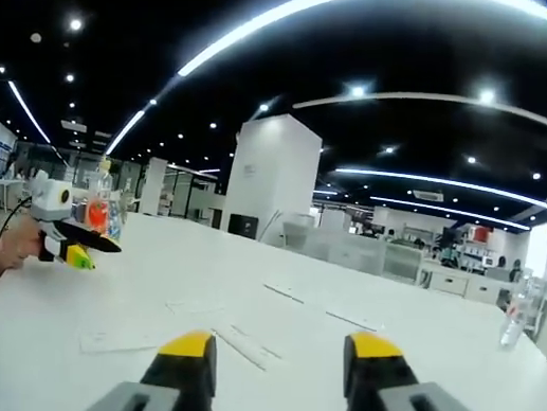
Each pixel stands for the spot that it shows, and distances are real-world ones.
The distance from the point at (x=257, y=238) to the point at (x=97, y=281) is 2.76 metres.
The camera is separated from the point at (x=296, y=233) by 2.62 metres.
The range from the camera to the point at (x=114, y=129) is 4.49 metres.
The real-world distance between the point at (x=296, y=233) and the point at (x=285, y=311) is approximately 2.26 metres.
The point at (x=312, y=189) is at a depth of 3.73 metres.
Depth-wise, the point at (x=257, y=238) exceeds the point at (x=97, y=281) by 2.74 metres.
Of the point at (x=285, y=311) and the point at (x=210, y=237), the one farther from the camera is the point at (x=210, y=237).
